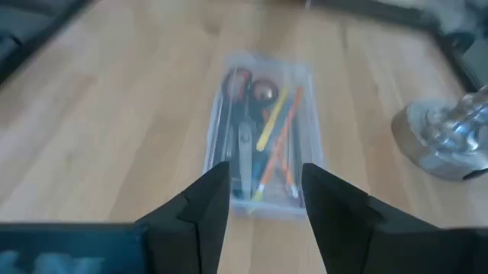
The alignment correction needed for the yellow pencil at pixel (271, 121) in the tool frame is 3 centimetres right and 5 centimetres down.
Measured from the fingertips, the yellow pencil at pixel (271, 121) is 25 centimetres away.
